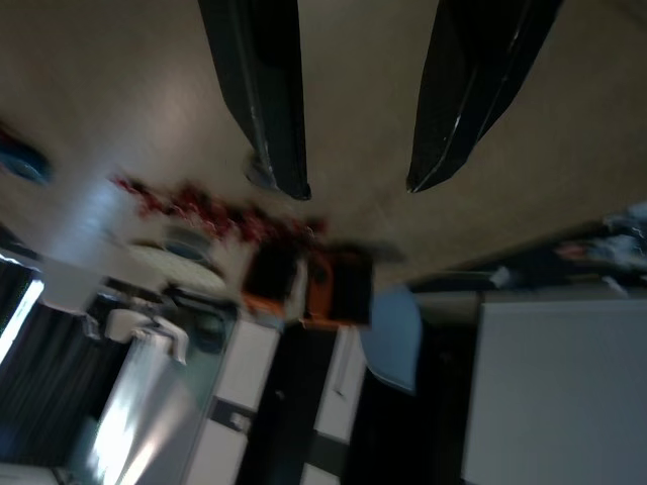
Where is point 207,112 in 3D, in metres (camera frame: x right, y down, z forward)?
(-0.093, -0.108, 0.321)

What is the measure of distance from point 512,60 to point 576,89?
199 mm

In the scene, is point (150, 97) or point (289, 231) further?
point (289, 231)

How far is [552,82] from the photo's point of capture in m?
0.220

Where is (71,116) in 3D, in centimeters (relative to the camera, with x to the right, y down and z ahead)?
(-23.9, -12.4, 38.0)

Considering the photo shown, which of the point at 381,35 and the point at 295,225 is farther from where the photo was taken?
the point at 295,225

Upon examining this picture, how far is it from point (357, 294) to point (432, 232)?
12.3 centimetres

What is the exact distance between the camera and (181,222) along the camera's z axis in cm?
56.5

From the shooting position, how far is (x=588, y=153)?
26.1 cm

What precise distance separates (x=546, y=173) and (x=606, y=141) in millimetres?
44

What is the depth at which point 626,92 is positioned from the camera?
0.706 feet

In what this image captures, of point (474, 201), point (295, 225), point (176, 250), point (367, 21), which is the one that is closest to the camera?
point (367, 21)

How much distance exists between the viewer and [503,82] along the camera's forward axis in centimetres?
6.7

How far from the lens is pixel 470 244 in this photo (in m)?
0.417

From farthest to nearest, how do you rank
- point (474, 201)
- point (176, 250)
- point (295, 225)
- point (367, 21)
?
point (176, 250) → point (295, 225) → point (474, 201) → point (367, 21)

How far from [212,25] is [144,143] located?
37.4cm

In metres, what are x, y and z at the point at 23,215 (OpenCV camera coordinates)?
(-0.562, -0.061, 0.751)

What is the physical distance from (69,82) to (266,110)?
0.347m

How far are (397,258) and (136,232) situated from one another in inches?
17.06

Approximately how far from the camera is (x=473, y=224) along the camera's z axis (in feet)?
1.247

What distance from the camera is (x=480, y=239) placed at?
402 millimetres

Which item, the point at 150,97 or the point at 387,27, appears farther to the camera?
the point at 150,97

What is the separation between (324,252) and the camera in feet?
1.705
